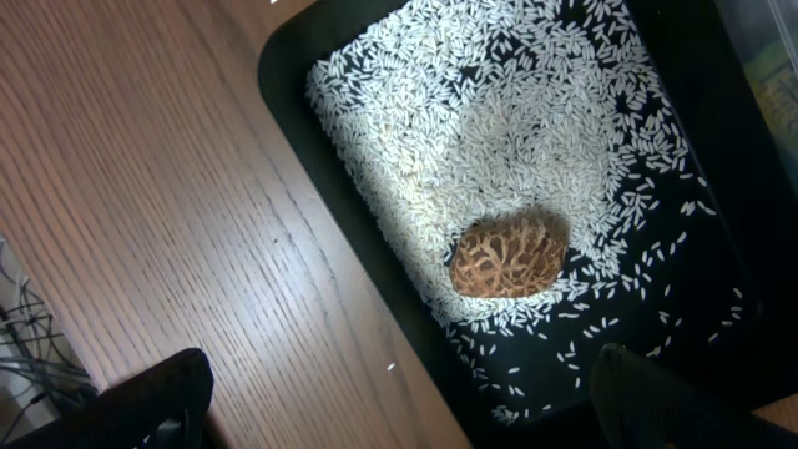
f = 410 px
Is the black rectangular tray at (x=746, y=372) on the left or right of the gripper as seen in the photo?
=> Right
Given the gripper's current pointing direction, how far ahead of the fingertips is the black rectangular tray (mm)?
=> 94 mm
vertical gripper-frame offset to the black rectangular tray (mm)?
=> Down by 99 mm
